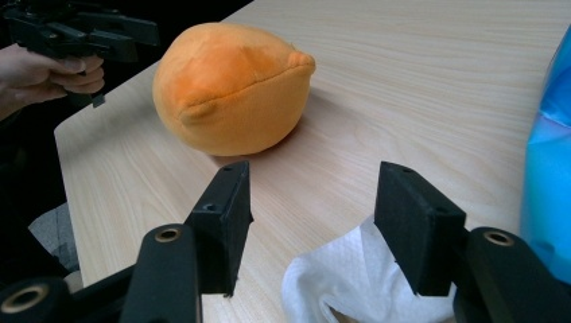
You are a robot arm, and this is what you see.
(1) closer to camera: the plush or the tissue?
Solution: the tissue
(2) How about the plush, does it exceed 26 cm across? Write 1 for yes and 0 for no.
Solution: 0
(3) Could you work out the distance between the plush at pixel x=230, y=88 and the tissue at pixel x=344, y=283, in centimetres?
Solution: 14.2 cm
